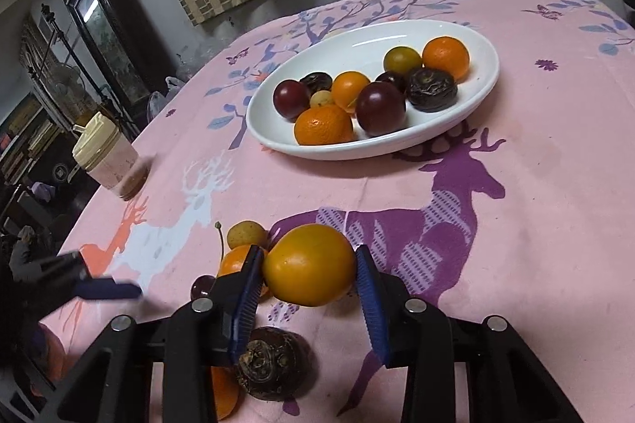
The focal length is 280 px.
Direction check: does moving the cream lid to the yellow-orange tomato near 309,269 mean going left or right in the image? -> Right
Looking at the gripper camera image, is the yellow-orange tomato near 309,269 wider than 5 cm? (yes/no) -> No
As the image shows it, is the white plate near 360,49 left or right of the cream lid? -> Right
